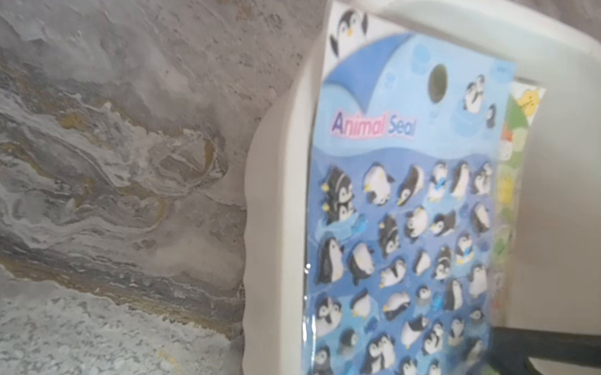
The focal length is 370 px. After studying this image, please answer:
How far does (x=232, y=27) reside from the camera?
14.5 cm

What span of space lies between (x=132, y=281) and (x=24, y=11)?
8.5 centimetres

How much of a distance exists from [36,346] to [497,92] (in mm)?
170

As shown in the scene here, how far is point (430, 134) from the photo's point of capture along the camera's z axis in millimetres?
115

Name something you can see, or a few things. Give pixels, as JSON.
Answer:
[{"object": "storage box", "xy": [271, 238]}]

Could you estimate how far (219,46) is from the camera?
5.60 inches

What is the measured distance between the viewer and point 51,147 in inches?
4.56

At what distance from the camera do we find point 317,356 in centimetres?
10.3

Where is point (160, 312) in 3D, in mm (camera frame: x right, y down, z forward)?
(-52, 43, 129)

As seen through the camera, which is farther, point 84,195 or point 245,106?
point 245,106

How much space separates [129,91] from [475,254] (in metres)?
0.132

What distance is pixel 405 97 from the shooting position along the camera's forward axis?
0.108m

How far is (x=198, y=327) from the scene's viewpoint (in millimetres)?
135

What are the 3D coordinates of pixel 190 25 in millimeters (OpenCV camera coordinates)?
(-40, -54, 137)

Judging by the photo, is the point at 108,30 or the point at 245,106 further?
the point at 245,106

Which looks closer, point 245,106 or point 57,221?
point 57,221

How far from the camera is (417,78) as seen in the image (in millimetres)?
109

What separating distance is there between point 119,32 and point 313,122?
0.084m
